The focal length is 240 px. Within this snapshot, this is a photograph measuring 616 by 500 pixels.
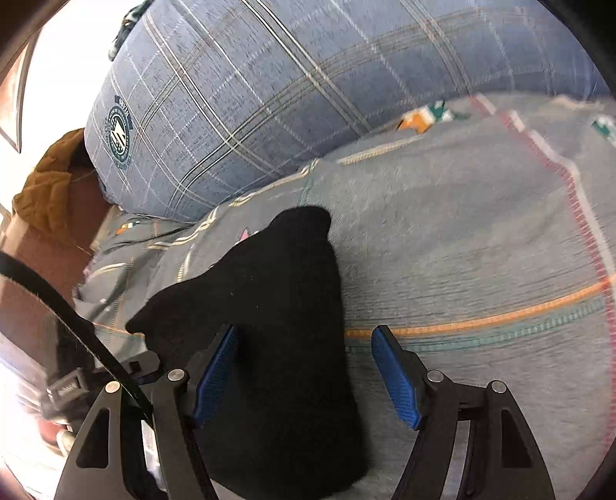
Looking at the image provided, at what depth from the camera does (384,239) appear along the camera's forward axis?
0.501ft

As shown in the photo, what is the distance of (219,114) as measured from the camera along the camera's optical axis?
27.8cm

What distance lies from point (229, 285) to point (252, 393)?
76 mm

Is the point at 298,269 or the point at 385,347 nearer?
the point at 385,347

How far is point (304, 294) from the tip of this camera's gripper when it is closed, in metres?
0.02

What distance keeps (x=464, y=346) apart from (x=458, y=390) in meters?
0.04

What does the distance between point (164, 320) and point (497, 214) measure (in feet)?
0.84

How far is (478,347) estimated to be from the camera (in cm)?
8.7

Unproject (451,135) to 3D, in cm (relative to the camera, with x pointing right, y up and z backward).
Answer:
(13.7, 12.1, -16.6)

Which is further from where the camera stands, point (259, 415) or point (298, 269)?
point (298, 269)

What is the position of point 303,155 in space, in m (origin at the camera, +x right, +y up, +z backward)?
(-0.001, 0.157, -0.316)

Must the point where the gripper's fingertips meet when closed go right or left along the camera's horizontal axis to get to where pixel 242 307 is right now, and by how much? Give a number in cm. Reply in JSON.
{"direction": "left", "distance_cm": 3.9}

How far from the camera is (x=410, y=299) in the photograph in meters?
0.12

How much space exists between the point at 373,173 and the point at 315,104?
138 mm

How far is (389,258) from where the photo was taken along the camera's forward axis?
14.3 cm

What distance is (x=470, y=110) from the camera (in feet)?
0.57

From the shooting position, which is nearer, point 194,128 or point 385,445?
point 385,445

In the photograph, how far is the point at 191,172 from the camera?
0.36 metres

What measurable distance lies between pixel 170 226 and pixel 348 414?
518 millimetres

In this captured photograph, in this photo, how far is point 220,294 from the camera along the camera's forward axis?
15.4 cm

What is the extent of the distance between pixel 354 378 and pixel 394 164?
17.4cm

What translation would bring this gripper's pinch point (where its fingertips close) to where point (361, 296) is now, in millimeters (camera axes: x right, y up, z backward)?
(34, 17, -13)

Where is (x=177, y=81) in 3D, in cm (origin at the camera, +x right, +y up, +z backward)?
(-19.8, 28.6, -24.7)

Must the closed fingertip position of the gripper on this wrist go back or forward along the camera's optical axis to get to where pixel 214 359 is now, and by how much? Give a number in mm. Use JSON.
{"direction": "back", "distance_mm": 40}

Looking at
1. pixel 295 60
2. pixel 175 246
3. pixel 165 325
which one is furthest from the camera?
pixel 175 246

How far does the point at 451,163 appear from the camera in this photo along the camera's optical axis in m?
0.15

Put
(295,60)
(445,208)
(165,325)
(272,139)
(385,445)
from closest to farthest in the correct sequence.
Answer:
(385,445), (445,208), (165,325), (295,60), (272,139)
